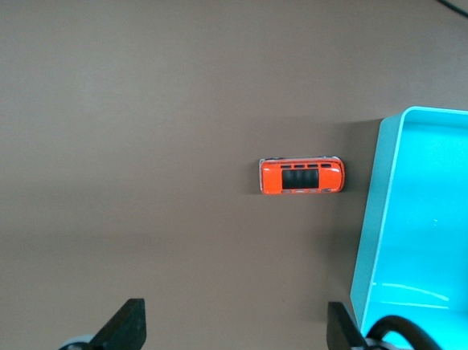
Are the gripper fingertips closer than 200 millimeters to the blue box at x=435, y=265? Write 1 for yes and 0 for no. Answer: 0
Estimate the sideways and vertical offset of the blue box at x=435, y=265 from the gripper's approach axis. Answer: right: 295 millimeters; down: 92 millimeters
